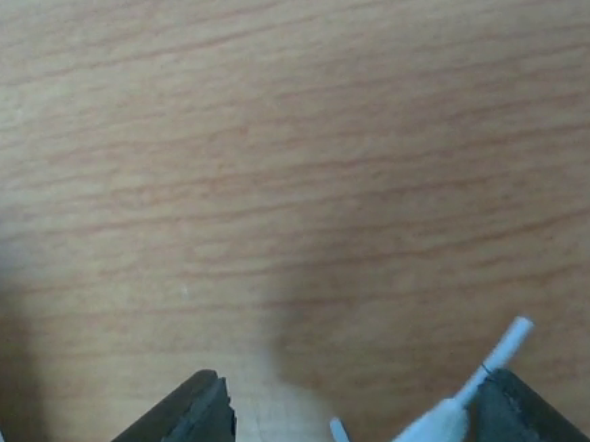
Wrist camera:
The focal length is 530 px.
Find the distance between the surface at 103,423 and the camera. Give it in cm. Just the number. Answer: 12.7
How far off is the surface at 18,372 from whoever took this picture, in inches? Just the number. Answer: 5.3
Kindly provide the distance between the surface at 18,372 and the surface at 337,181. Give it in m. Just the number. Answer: 0.093
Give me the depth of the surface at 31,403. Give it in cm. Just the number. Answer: 13.4
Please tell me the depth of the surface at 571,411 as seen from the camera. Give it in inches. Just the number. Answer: 3.5
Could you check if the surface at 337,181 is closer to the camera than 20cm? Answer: Yes.
